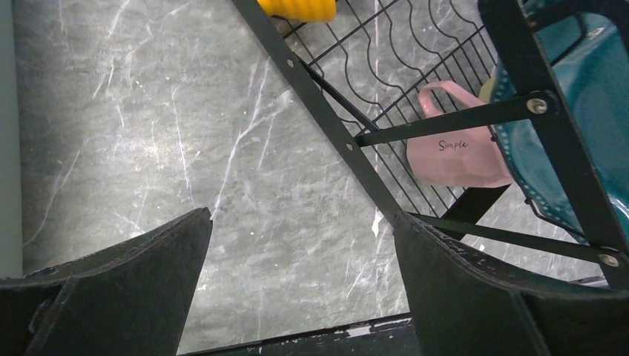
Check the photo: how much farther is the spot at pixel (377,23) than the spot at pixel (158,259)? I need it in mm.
279
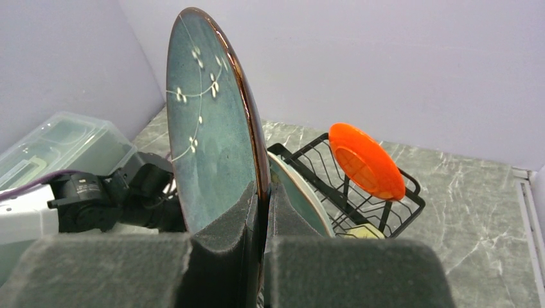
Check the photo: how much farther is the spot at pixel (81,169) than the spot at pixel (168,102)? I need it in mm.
344
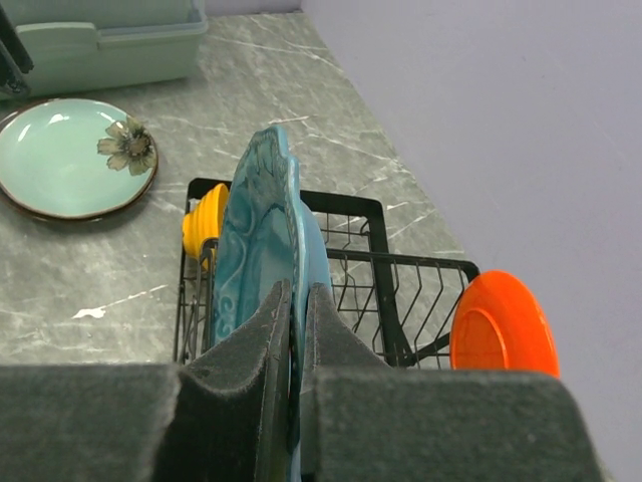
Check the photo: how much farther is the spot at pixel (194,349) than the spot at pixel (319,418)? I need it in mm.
490
